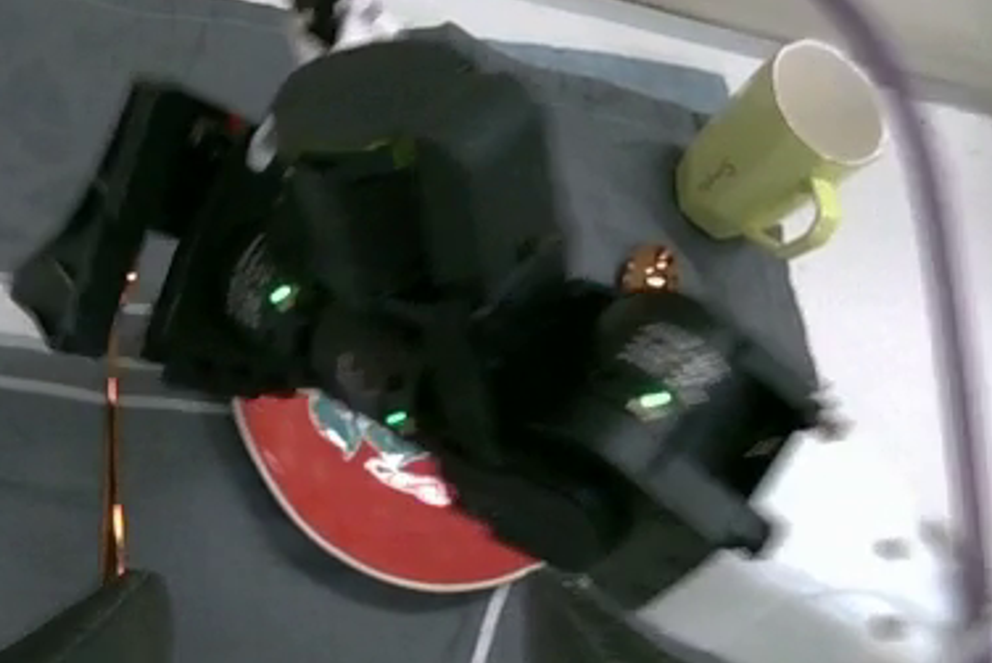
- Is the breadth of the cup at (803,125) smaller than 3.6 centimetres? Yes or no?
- no
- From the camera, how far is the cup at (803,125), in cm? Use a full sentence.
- From the lens, the cup at (803,125) is about 61.0 centimetres away.
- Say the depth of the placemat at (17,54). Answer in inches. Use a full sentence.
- The camera is separated from the placemat at (17,54) by 20.9 inches.
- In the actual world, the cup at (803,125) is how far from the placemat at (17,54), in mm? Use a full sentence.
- The straight-line distance between the cup at (803,125) and the placemat at (17,54) is 447 millimetres.
